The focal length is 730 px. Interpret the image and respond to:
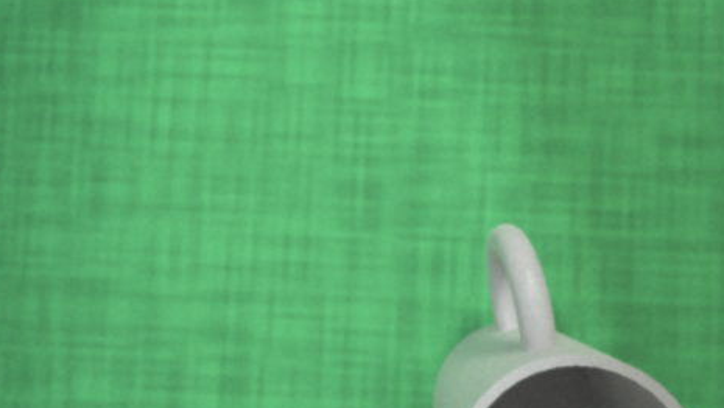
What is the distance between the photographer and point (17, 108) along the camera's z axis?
306 millimetres

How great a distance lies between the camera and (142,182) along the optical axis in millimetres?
301

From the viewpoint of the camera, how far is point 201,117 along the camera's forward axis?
0.301m

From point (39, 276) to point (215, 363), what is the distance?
0.080 m

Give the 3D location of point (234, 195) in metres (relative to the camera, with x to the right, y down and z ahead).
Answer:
(-0.051, -0.003, 0.298)

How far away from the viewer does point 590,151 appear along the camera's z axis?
29.2cm

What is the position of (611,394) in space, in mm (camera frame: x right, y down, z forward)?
(87, 67, 253)

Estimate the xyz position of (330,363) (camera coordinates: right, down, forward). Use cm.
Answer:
(-1.2, 6.4, 29.1)

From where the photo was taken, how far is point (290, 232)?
0.970ft

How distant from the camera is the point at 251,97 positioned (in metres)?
0.301

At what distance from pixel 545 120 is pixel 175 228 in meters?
0.155

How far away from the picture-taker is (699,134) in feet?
0.952

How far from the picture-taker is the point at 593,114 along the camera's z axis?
293 millimetres

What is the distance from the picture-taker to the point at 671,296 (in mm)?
286
